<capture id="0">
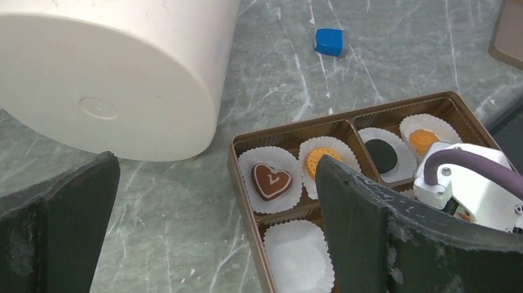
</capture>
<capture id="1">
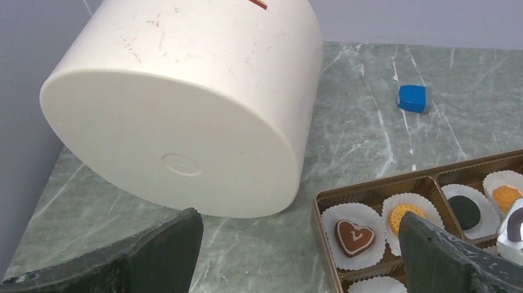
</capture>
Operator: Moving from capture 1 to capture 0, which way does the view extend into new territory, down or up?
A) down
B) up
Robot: A
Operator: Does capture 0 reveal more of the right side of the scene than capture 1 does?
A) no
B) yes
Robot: B
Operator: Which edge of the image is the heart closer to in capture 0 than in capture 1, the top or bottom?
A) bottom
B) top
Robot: B
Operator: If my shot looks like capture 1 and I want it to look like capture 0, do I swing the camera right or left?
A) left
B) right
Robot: B
